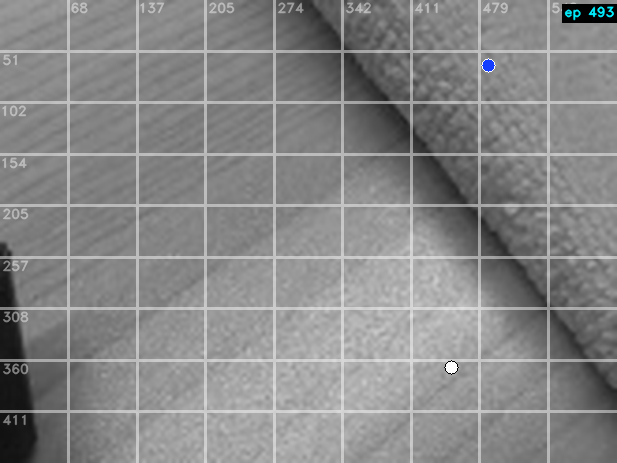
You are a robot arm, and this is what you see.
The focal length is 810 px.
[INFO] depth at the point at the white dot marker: 4 inches
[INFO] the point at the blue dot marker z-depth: 4 inches
